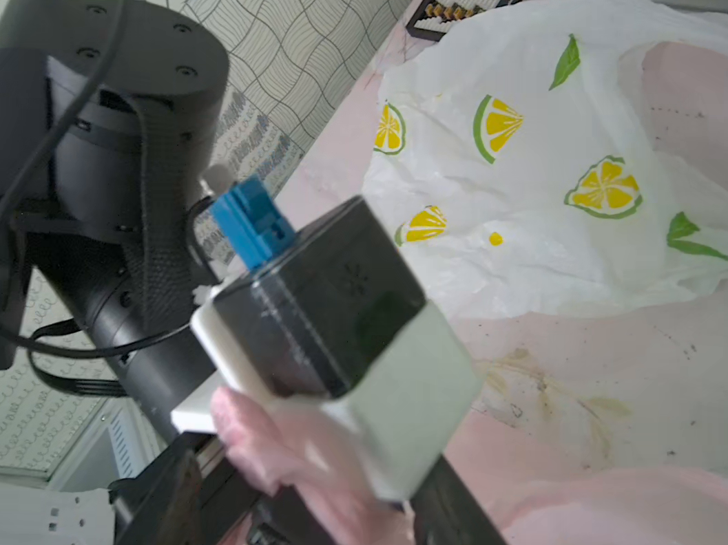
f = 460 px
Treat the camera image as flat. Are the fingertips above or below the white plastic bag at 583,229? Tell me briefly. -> In the camera image, the fingertips are below the white plastic bag at 583,229.
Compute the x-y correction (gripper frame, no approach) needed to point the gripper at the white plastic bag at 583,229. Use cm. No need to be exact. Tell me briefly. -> Go 22 cm to the right and 9 cm down.
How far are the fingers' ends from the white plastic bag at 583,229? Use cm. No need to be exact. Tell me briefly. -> It's 35 cm.
